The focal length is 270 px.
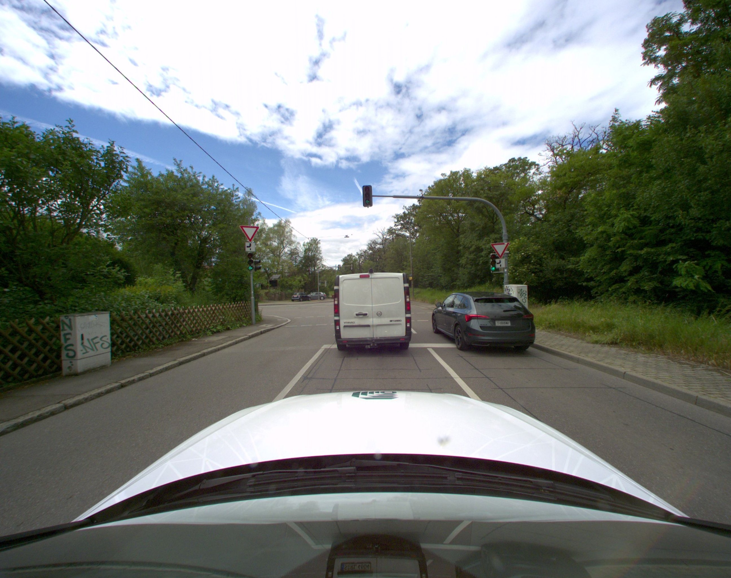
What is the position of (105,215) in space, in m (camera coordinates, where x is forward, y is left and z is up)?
(6.95, 6.75, 1.81)

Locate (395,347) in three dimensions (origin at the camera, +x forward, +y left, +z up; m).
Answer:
(6.57, -0.61, -1.43)

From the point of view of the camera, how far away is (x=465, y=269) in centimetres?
2595

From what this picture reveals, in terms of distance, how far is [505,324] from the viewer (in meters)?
6.06

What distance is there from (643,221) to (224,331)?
17.1 metres

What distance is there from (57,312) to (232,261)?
7675 mm

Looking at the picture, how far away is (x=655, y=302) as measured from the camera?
991 cm

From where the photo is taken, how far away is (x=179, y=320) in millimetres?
8213

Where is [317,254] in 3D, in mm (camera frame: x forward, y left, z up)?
(63854, 12363, 7460)

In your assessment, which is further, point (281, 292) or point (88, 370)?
point (281, 292)

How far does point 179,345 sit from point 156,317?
3.13 feet

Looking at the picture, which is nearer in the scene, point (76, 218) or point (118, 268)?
point (76, 218)

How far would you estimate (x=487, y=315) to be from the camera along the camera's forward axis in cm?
616

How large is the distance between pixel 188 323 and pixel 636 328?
1187cm

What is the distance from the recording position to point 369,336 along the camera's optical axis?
20.2ft

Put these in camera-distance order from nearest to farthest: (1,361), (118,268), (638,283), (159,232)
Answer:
(1,361)
(118,268)
(638,283)
(159,232)

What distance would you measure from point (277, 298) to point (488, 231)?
3204 cm

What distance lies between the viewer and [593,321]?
7116mm

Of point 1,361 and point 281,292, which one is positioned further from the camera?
point 281,292

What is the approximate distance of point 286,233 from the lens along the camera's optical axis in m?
62.9

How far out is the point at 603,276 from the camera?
11.6 metres

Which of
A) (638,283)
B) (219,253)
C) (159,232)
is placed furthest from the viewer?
(219,253)

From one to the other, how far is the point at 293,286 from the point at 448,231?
1220 inches
